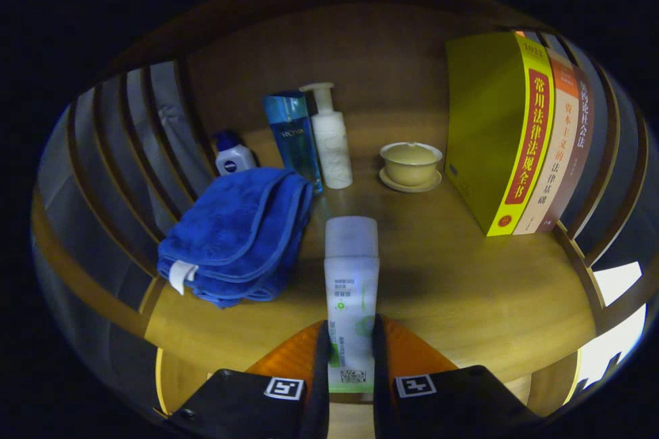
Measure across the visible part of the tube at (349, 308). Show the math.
True size ≈ 2.8 cm
Opposite edges: (327, 308), (375, 308)
Size in the image = 375 − 327 = 48 px
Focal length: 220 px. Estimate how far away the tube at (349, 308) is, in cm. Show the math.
Distance = focal length × true size ÷ size in the image = 220 × 2.8 ÷ 48 = 12.8 cm
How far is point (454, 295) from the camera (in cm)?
24.3
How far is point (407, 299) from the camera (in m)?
0.251
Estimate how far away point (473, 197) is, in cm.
33.7
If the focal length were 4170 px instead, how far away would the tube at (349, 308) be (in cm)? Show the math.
Distance = focal length × true size ÷ size in the image = 4170 × 2.8 ÷ 48 = 243.2 cm
